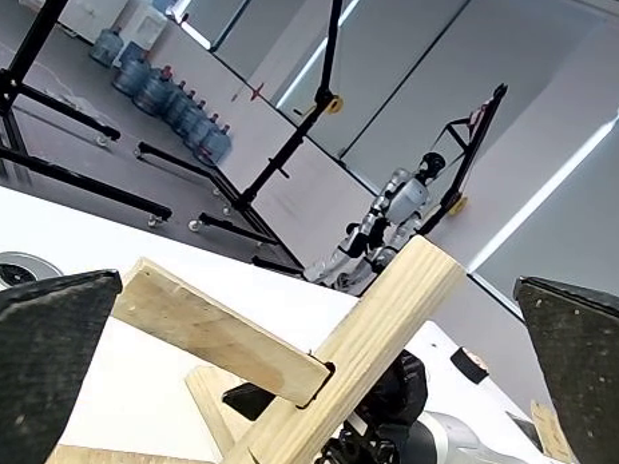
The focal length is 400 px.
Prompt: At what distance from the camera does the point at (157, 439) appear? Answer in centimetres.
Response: 28.9 centimetres

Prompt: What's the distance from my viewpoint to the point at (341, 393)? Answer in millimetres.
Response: 191 millimetres

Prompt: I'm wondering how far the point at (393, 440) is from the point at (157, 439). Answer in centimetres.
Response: 16.8 centimetres

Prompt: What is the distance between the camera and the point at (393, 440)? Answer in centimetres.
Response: 24.2 centimetres

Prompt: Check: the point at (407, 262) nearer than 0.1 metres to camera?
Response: no

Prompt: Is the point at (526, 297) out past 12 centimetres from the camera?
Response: no

